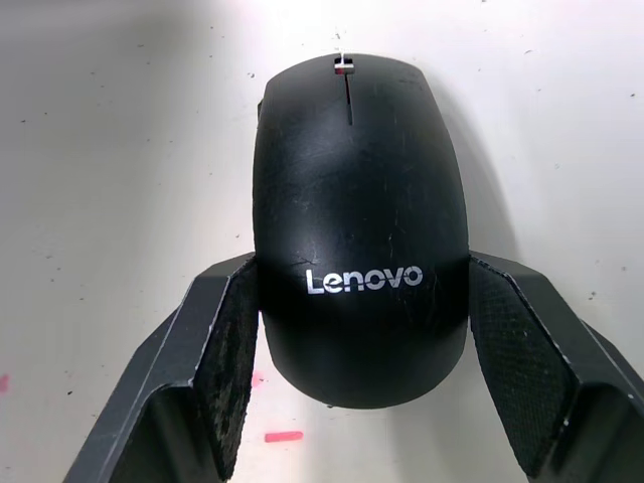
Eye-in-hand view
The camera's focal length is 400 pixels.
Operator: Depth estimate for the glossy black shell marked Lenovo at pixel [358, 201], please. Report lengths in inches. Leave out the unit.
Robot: 4
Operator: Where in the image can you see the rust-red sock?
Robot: Not in this picture
